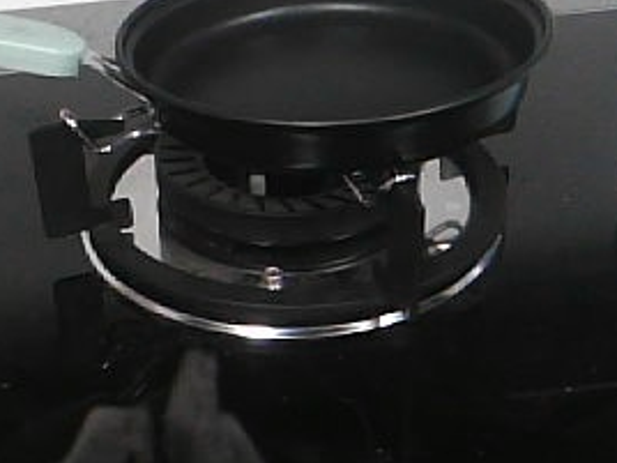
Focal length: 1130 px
the black frying pan at (332, 47) observed depth	49.2 cm
pixel (530, 8) observed depth	45.4 cm
pixel (316, 252) observed depth	43.5 cm
pixel (500, 247) observed depth	47.0 cm
pixel (118, 187) observed depth	48.0 cm
pixel (286, 171) observed depth	38.3 cm
camera range to pixel (63, 137)	42.6 cm
camera range to pixel (226, 148)	38.7 cm
